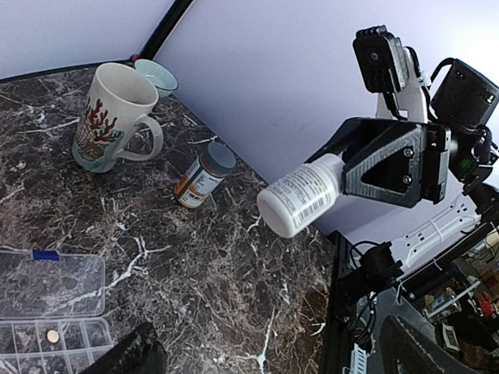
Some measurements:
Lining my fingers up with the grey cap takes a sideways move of 7.7 centimeters left.
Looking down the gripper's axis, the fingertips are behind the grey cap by 34.2 centimeters.
